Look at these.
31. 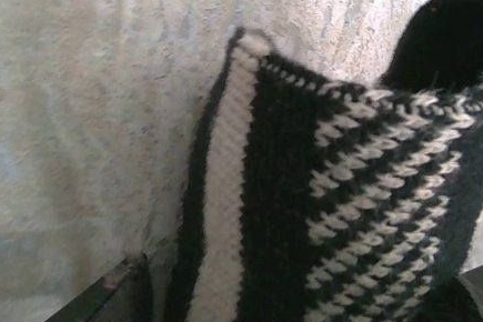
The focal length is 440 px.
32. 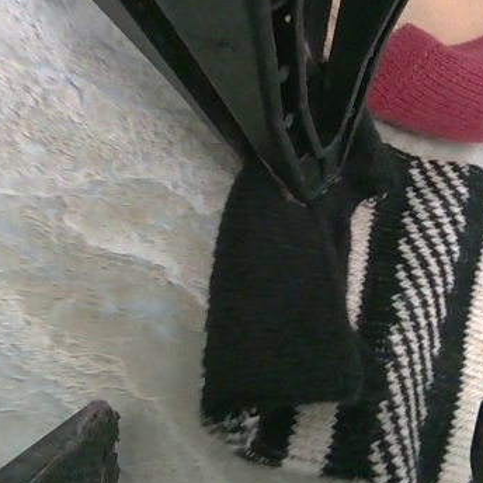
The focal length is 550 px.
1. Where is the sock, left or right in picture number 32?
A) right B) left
A
